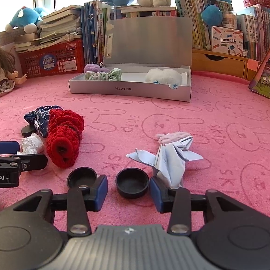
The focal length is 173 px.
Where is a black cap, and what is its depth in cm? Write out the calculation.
Pixel: (132, 182)
Edge pixels: (132, 167), (132, 199)
Apparent size = 199 − 167 = 32 px
Real size ≈ 3.1 cm
Depth = focal length × real size / apparent size = 173 × 3.1 / 32 = 16.8 cm
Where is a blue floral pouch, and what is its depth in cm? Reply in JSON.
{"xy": [40, 120], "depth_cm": 24.4}
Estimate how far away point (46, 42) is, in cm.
57.6
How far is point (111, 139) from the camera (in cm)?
24.1
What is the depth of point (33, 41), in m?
0.585
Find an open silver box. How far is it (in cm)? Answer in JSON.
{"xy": [130, 89], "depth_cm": 36.3}
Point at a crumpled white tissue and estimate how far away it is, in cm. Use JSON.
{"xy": [31, 144], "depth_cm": 19.8}
